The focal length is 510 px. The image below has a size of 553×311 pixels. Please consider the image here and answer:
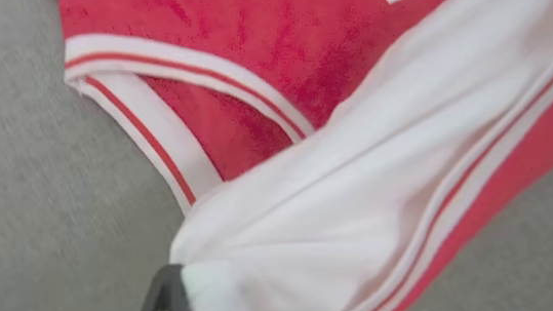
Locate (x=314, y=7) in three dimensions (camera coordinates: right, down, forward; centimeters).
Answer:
(1.5, -6.3, 22.6)

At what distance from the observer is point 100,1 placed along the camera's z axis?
0.767 ft

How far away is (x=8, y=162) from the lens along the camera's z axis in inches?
9.37

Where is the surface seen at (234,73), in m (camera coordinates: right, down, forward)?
(-0.019, -0.035, 0.218)

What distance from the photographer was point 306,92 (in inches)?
8.34

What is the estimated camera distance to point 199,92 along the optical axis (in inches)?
8.77

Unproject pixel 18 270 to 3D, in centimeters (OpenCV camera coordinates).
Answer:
(-12.4, 5.5, 22.0)

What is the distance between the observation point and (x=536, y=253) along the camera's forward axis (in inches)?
8.89

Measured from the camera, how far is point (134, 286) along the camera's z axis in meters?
0.216

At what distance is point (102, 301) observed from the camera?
0.215 meters

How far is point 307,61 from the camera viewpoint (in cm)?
21.9

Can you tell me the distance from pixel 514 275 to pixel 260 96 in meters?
0.131

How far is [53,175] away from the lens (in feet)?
0.769
